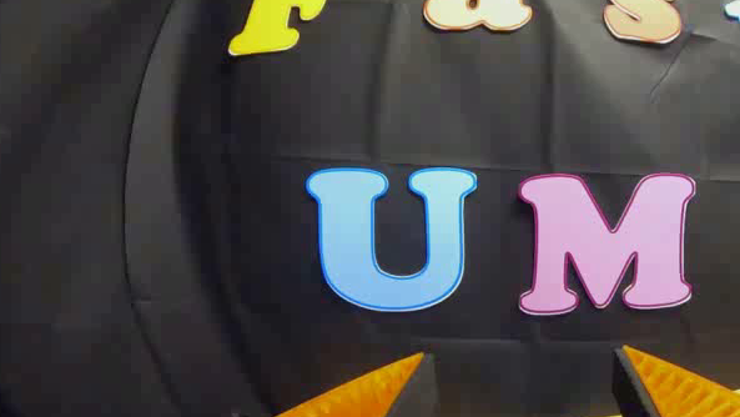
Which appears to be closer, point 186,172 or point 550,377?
point 550,377

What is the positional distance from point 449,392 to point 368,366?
0.180 meters

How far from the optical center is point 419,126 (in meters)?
0.760

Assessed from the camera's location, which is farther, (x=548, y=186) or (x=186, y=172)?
(x=186, y=172)

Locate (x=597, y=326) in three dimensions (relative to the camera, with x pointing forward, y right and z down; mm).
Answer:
(650, 417, 272)

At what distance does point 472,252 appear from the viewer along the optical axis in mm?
727

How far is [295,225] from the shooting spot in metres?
0.842

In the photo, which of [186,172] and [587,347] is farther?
[186,172]

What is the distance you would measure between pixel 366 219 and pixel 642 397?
705mm

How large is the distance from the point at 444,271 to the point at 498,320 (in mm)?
150

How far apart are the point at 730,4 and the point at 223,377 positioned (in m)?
1.601

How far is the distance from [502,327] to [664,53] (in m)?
0.734

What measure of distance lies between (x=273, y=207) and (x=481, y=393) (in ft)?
2.015

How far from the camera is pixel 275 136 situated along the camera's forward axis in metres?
0.858

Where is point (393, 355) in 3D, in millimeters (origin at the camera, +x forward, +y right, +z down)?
(784, 29, 342)

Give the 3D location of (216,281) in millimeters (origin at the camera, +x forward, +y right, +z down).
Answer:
(917, -388, 196)

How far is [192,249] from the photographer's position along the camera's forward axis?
0.911 meters

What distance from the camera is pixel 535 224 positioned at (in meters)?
0.683

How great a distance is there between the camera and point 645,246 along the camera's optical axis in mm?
609

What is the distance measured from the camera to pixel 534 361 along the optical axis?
2.276 ft

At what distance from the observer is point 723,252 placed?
560 mm
